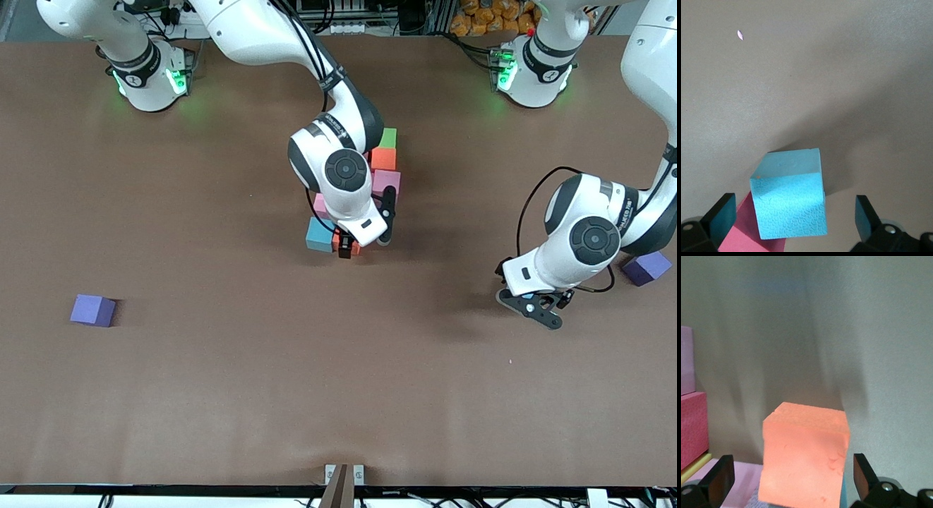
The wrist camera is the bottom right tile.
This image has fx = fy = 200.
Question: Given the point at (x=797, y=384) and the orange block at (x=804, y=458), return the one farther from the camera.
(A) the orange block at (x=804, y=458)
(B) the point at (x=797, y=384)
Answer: (B) the point at (x=797, y=384)

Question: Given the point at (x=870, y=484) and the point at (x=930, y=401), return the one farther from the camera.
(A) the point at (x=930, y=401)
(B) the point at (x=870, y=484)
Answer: (A) the point at (x=930, y=401)

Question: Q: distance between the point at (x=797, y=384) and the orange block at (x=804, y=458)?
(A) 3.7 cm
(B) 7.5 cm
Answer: (B) 7.5 cm

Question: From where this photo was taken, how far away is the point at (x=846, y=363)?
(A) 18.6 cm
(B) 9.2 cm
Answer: (A) 18.6 cm

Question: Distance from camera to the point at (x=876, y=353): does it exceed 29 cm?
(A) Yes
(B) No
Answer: (B) No

